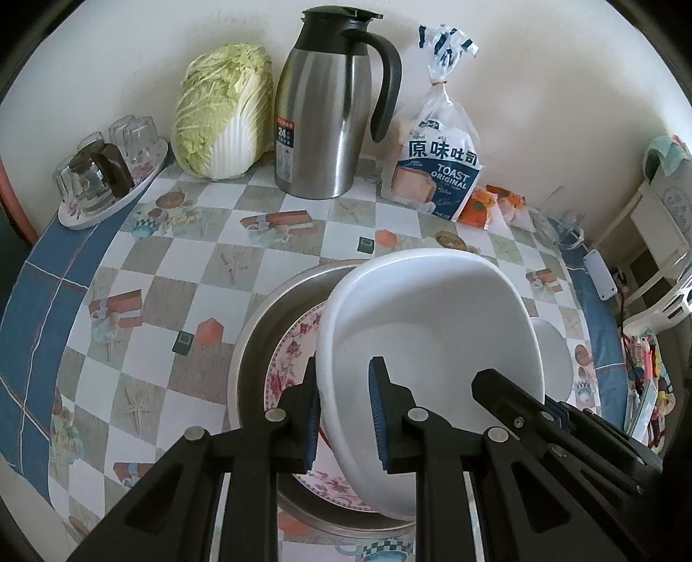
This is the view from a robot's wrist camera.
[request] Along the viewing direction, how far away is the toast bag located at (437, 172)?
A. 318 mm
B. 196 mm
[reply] A
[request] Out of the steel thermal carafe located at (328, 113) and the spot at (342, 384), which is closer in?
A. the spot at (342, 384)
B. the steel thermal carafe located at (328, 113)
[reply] A
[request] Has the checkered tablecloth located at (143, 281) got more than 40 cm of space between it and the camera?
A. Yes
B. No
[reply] B
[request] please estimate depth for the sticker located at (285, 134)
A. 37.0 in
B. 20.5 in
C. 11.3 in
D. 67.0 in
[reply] C
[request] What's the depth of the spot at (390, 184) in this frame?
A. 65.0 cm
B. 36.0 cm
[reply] B
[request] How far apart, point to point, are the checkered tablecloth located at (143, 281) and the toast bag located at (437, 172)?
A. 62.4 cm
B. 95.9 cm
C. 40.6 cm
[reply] C
